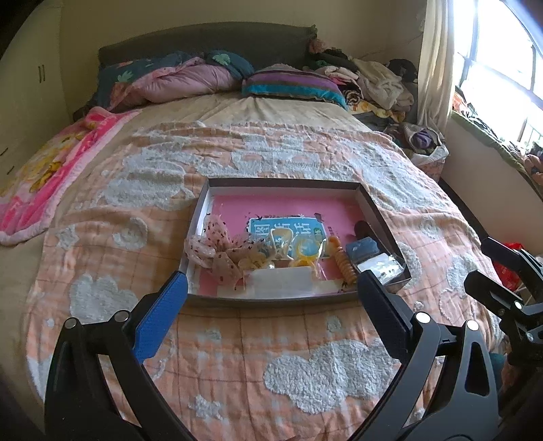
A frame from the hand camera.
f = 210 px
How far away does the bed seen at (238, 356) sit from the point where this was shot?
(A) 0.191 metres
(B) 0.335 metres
(A) 0.191 metres
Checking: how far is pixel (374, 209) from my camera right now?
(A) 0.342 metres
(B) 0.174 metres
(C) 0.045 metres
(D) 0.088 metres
(A) 0.342 metres
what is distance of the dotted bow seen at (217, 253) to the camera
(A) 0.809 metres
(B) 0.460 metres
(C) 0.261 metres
(C) 0.261 metres
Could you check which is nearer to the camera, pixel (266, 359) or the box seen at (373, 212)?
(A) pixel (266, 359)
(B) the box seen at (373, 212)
(A) pixel (266, 359)
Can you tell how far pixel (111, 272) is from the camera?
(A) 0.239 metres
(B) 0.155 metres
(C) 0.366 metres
(A) 0.239 metres
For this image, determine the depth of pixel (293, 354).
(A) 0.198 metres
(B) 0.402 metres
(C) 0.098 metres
(A) 0.198 metres
